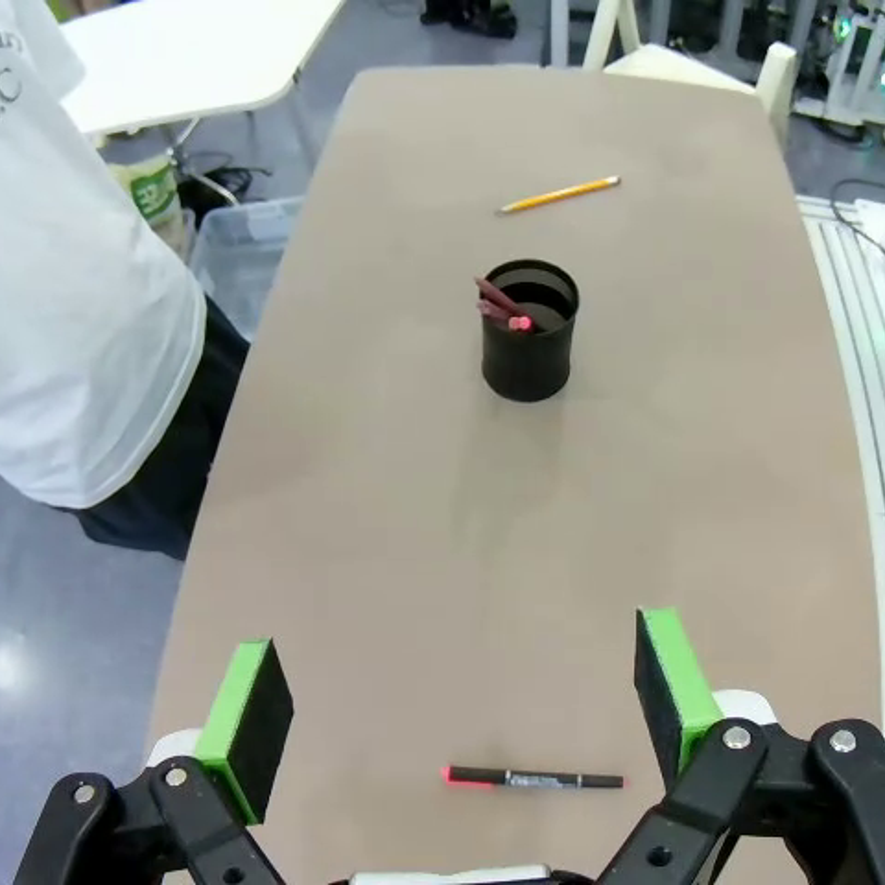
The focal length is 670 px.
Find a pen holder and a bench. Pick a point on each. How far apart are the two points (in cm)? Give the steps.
Pen holder: pixel (530, 342), depth ≈ 52.3 cm
Bench: pixel (412, 555), depth ≈ 54.0 cm
Difference across the image ≈ 19.6 cm
Depth difference = 54.0 − 52.3 = 1.7 cm
Distance = √(difference across the image² + depth difference²) = √(19.6² + 1.7²) = 19.7 cm
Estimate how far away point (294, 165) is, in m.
2.226
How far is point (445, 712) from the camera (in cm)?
48.0
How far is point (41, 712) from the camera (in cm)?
138.6
